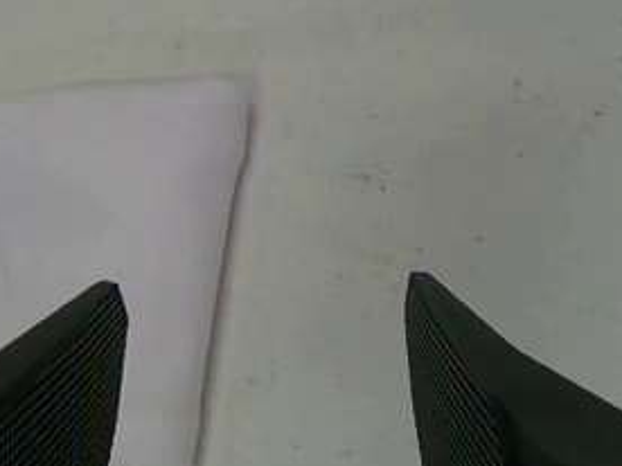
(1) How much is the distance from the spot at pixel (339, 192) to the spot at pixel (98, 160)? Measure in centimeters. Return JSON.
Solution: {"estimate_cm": 8.8}
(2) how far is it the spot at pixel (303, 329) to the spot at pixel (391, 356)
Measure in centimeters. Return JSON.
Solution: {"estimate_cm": 3.2}
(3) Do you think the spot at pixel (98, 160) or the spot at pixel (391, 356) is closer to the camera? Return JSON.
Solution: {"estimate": "spot at pixel (391, 356)"}
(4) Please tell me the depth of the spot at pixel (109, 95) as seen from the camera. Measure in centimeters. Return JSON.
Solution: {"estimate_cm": 31.6}
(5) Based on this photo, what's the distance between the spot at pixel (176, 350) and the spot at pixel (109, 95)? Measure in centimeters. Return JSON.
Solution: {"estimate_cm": 9.6}
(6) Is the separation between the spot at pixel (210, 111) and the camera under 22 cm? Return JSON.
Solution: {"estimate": false}
